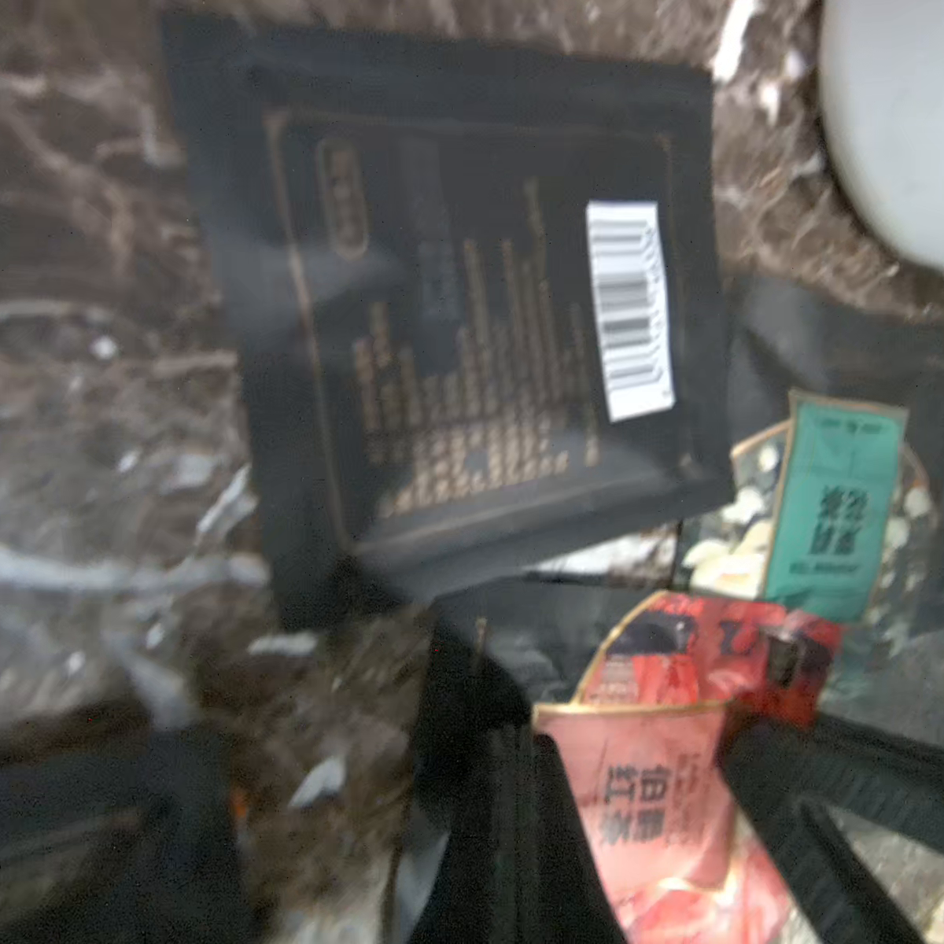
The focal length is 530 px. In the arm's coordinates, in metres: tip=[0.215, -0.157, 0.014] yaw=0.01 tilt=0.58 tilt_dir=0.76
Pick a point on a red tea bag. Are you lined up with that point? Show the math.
Red tea bag: pixel (658, 809)
Going straight down, the gripper lands at: (519, 749)
Error right in the image ~ 0.024 m
Error up in the image ~ -0.011 m
Image right, in the arm's axes = (cos(yaw), sin(yaw)) = (cos(0.01), sin(0.01)) = (1.000, 0.010)
Image up, in the arm's axes = (-sin(yaw), cos(yaw)) = (-0.010, 1.000)
Move = error right * image right + error up * image up = 0.024 * (1.000, 0.010) + (-0.011) * (-0.010, 1.000) = (0.024, -0.011) m
Target = tip + move = (0.215, -0.157) + (0.024, -0.011) = (0.239, -0.168) m
Length of the move = sqrt(0.024**2 + (-0.011)**2) = 0.026 m
Lined up (within 0.02 m)? 0.026 >= 0.02, so no
